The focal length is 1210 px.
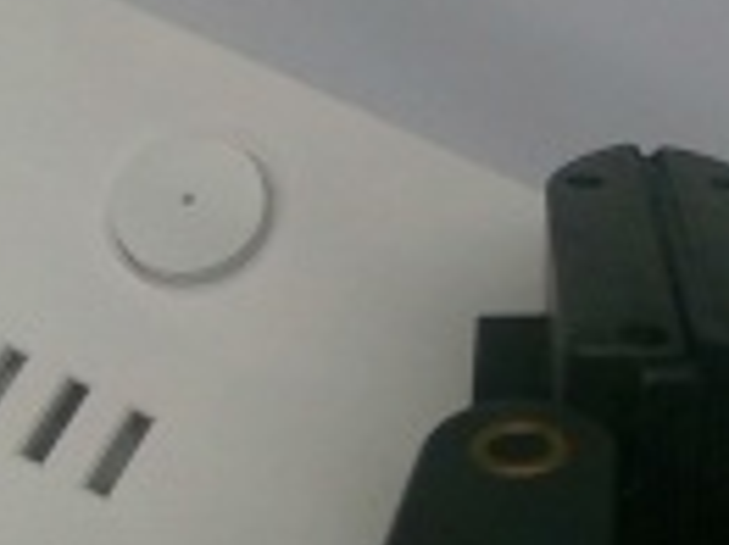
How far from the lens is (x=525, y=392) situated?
0.274ft

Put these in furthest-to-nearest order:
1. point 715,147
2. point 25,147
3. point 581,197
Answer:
point 715,147 > point 25,147 > point 581,197

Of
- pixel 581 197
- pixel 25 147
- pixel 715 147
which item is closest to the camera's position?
pixel 581 197

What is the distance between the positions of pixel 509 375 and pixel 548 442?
1.3 centimetres

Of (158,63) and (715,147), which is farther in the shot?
(715,147)

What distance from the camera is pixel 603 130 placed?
15.2cm

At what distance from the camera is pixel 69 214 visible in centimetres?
11.4

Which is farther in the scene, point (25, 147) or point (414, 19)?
point (414, 19)

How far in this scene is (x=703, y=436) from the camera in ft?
0.238

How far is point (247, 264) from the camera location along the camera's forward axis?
0.112m

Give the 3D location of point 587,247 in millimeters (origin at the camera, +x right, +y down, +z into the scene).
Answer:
(16, -2, 85)

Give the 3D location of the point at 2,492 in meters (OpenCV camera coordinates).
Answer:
(-0.029, 0.018, 0.105)

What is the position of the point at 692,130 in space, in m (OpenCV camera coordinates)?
(0.043, -0.018, 0.152)

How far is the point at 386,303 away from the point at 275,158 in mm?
18

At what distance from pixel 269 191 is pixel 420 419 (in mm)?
26

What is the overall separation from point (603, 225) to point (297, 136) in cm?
3.9

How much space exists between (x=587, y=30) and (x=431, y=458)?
98mm

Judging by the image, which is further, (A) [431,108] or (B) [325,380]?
(A) [431,108]

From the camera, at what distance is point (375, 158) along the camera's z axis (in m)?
0.115

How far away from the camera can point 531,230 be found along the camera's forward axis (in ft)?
0.366

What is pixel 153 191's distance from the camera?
11.3 cm

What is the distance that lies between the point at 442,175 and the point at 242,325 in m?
0.023

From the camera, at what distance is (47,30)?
0.121 m
